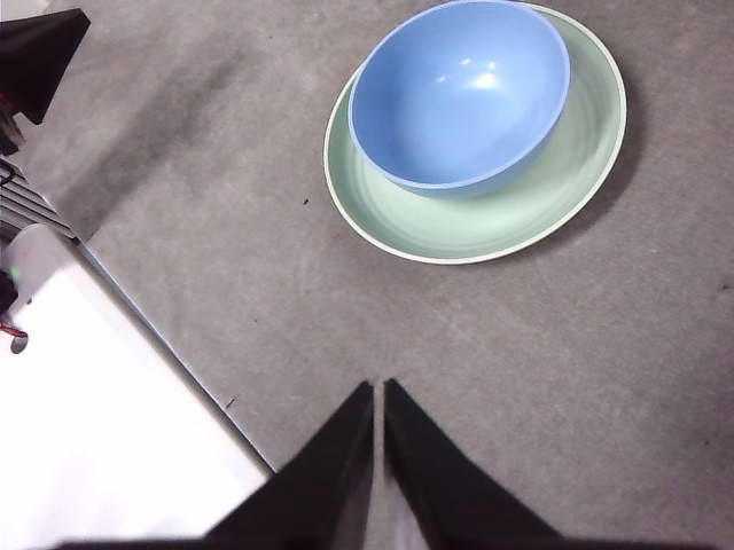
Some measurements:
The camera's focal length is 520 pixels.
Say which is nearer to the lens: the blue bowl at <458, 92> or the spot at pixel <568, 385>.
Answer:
spot at pixel <568, 385>
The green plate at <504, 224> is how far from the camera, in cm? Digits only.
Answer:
33.4
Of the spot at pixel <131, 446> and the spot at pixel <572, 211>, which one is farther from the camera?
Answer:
spot at pixel <131, 446>
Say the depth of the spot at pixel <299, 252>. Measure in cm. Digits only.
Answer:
38.8
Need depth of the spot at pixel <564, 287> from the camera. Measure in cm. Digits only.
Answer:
31.3
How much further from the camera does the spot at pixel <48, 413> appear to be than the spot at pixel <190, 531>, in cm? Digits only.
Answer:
7.4
